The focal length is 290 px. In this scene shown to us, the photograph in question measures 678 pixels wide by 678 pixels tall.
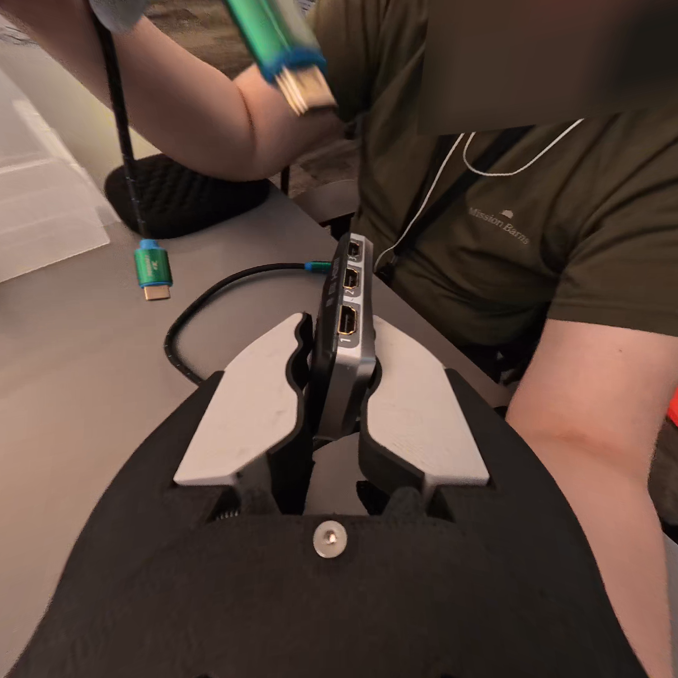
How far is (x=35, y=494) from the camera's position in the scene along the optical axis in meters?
0.21

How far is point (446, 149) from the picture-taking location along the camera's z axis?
0.32 meters

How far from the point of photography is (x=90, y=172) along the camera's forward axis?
36.3 cm

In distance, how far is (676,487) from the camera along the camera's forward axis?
113.7 centimetres

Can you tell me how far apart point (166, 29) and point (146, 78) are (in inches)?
107.16

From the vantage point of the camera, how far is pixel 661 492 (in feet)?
3.67

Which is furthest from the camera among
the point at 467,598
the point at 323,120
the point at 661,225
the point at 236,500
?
the point at 323,120

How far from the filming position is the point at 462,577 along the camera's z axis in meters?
0.04

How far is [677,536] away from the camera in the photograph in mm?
545

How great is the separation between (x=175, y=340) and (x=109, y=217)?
146mm

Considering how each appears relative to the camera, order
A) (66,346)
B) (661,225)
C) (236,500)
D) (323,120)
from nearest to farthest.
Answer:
1. (236,500)
2. (661,225)
3. (66,346)
4. (323,120)

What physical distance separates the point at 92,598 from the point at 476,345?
0.51 meters

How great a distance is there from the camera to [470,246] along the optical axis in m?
0.34

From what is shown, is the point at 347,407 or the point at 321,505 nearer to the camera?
the point at 347,407

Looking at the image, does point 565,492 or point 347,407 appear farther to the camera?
point 565,492

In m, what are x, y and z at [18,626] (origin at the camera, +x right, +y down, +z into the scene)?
(-0.200, 0.180, 0.181)

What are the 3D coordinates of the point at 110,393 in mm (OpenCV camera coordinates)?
(-198, 48, 251)

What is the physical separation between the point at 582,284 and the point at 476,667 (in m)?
0.28

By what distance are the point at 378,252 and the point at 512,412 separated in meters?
0.29

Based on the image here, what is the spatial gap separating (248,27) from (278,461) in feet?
0.34

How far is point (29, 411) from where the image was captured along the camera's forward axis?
0.23m

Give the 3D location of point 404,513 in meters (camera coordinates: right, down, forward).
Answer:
(0.013, 0.034, 0.057)

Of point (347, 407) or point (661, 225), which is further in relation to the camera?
point (661, 225)
